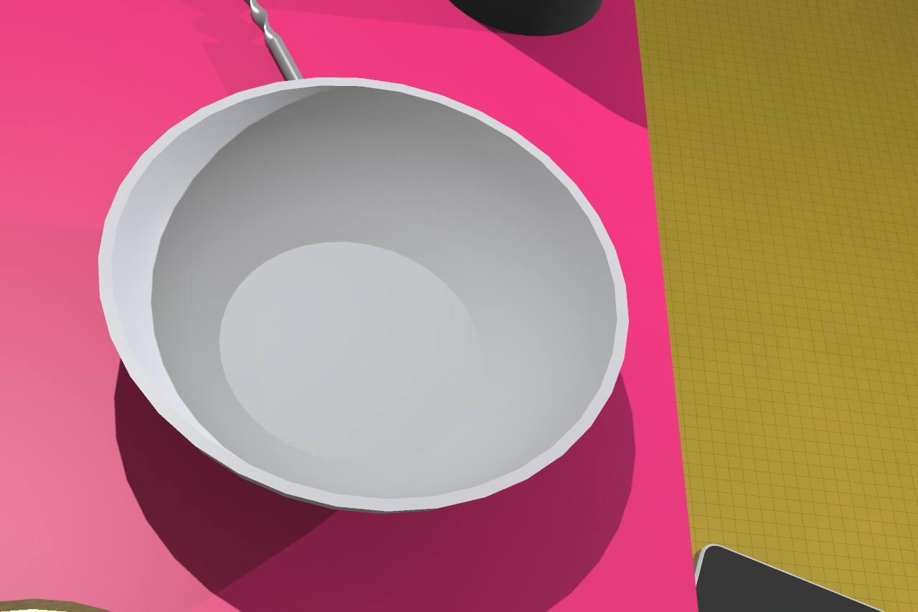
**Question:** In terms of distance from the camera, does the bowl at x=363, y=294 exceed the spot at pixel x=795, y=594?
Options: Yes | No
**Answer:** No

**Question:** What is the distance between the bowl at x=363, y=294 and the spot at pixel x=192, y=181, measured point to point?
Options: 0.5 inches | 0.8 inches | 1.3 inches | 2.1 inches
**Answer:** 2.1 inches

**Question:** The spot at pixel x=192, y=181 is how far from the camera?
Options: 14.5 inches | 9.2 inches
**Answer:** 14.5 inches

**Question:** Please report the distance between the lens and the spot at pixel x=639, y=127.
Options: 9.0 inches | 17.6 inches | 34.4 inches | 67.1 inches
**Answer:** 17.6 inches

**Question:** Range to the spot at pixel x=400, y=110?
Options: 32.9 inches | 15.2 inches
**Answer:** 15.2 inches

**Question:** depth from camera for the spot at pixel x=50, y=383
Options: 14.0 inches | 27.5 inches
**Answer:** 14.0 inches

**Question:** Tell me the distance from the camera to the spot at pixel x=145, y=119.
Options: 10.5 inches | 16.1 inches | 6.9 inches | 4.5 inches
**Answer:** 16.1 inches

